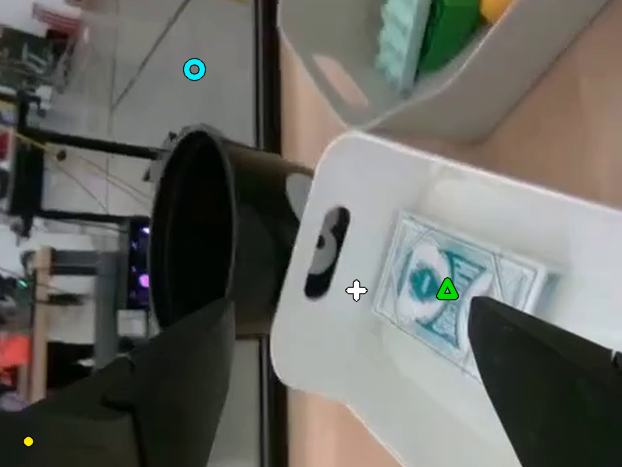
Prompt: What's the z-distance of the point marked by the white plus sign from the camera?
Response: approximately 26.0 cm

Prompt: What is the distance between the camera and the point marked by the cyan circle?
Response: approximately 288.9 cm

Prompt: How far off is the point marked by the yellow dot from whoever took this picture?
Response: approximately 4.0 cm

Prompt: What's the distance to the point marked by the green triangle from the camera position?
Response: approximately 24.6 cm

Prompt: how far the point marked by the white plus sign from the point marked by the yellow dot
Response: approximately 22.7 cm

